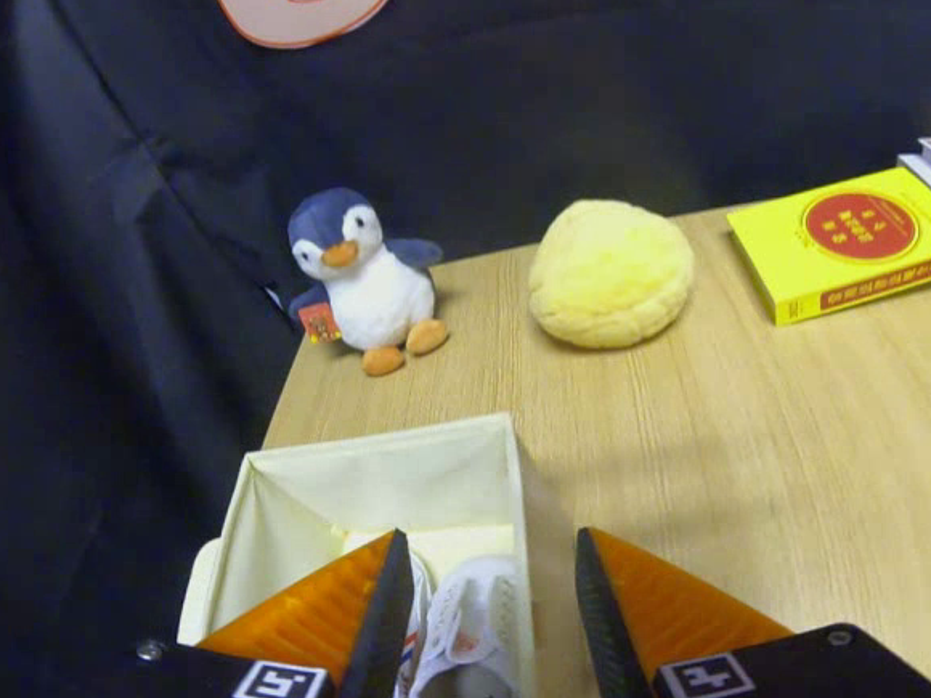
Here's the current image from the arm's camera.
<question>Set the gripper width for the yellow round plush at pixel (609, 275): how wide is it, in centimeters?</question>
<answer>14.9cm.</answer>
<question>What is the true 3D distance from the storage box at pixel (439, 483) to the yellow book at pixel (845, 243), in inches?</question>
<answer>18.5in.</answer>
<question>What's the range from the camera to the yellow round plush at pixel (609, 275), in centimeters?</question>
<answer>45.7cm.</answer>
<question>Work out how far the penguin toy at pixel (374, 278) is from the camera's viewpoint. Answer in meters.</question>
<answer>0.548m.</answer>
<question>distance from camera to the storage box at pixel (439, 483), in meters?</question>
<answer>0.335m.</answer>
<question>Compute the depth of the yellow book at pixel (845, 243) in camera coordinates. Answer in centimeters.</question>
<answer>45.0cm.</answer>
